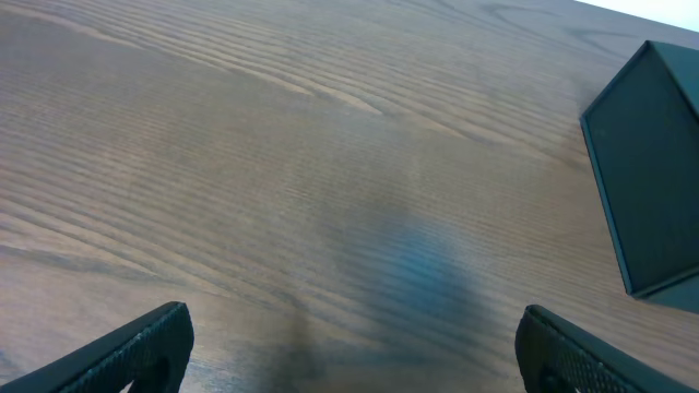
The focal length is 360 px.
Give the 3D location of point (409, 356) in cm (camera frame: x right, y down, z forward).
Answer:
(3.1, 8.7, 19.2)

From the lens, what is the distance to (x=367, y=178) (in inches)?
10.20

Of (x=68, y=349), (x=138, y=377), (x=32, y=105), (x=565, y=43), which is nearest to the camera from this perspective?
(x=138, y=377)

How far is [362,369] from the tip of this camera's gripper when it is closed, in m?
0.106

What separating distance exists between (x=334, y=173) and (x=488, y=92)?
187mm

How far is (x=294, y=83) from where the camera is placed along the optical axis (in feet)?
1.013

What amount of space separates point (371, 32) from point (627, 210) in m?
0.283

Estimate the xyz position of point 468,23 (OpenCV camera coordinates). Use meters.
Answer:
(0.136, -0.204, 0.416)

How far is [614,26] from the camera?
468 mm

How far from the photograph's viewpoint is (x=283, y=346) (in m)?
0.186

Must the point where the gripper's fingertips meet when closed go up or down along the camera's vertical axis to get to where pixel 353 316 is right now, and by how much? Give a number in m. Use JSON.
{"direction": "down", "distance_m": 0.034}

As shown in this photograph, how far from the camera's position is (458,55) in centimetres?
37.3

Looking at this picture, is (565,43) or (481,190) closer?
(481,190)

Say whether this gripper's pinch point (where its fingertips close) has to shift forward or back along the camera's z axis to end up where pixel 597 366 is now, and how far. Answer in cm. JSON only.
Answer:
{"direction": "back", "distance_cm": 3.0}

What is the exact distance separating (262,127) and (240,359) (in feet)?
0.545

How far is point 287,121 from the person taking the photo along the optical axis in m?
0.281

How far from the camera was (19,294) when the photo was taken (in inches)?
7.18

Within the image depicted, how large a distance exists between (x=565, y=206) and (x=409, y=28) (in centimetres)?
24.9

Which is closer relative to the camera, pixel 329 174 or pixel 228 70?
pixel 329 174

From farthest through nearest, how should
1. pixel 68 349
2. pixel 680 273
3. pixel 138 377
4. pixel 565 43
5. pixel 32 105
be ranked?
pixel 565 43
pixel 32 105
pixel 680 273
pixel 68 349
pixel 138 377

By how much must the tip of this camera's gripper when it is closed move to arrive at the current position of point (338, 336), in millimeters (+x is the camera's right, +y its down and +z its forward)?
(-7, 43, 98)

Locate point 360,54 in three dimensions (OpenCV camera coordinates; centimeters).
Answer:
(0.8, -14.0, 34.8)

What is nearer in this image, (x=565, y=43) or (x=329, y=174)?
(x=329, y=174)

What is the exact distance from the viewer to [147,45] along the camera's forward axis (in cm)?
31.1

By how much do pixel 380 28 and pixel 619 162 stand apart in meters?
0.259

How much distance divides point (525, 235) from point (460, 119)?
4.63 inches

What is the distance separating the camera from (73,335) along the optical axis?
6.88 inches
